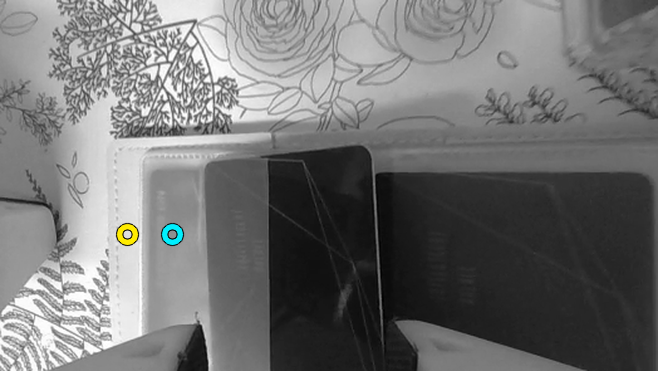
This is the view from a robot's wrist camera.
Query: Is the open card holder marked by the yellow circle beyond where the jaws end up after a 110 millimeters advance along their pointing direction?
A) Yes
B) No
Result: B)
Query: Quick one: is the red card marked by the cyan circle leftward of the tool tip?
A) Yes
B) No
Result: A)
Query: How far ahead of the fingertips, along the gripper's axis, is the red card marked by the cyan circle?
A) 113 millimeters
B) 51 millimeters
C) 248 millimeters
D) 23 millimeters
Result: B)
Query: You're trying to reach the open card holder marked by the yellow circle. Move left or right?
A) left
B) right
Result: A)
